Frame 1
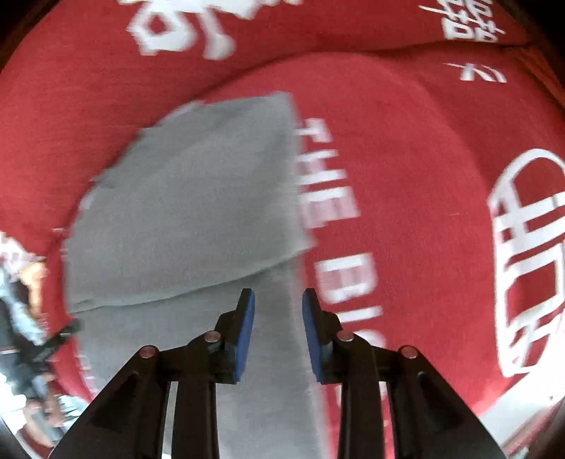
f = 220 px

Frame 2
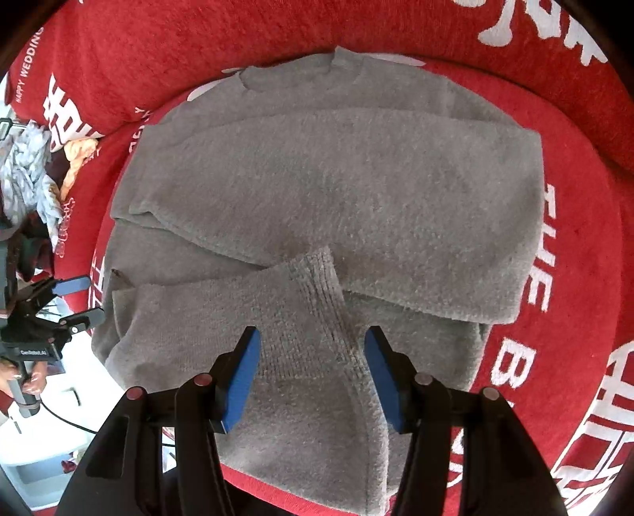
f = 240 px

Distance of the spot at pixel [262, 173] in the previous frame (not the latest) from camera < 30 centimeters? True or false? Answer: true
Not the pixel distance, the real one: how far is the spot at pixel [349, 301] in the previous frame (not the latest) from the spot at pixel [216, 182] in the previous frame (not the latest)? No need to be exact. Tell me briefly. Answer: approx 15 centimeters
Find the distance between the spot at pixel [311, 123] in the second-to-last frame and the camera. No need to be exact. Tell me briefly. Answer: 19 centimeters from the camera.
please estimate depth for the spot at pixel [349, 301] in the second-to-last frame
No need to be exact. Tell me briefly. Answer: I'd estimate 14 centimeters.
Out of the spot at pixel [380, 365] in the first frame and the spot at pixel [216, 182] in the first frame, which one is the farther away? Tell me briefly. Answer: That would be the spot at pixel [216, 182] in the first frame.
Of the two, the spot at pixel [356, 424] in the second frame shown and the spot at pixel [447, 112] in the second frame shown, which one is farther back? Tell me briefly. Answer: The spot at pixel [447, 112] in the second frame shown sits farther back.
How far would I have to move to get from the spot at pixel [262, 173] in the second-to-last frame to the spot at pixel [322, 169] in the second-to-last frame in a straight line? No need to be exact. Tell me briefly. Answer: roughly 5 centimeters
